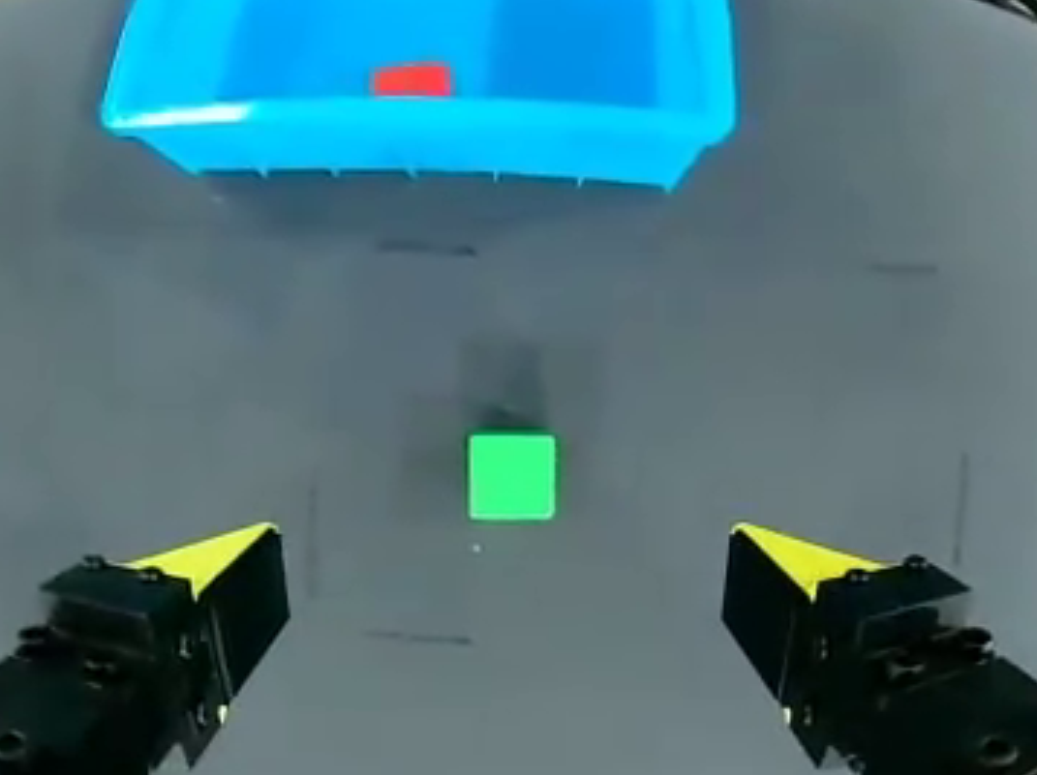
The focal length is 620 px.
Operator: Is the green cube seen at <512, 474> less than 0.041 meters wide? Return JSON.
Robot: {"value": true}
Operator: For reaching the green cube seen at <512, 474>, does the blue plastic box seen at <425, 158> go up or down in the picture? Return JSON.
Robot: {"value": "down"}
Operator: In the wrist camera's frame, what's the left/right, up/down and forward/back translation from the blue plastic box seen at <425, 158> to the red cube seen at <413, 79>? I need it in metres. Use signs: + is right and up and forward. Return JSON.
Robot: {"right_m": 0.00, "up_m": 0.03, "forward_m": -0.01}
